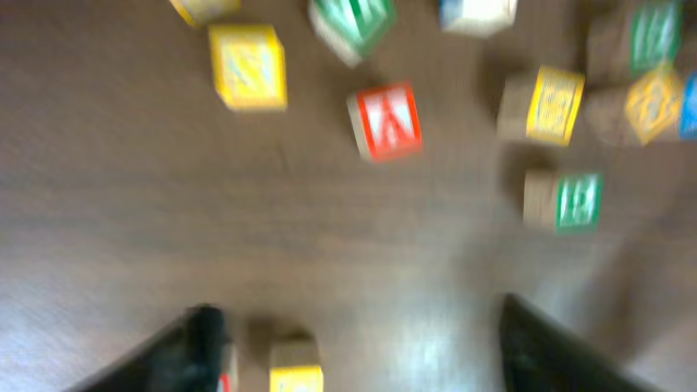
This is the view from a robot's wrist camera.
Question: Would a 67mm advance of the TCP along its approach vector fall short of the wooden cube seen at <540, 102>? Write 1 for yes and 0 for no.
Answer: 1

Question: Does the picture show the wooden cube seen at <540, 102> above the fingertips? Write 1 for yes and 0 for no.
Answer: 1

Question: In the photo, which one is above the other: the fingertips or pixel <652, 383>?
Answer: The fingertips

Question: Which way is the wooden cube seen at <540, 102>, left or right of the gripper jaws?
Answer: Right

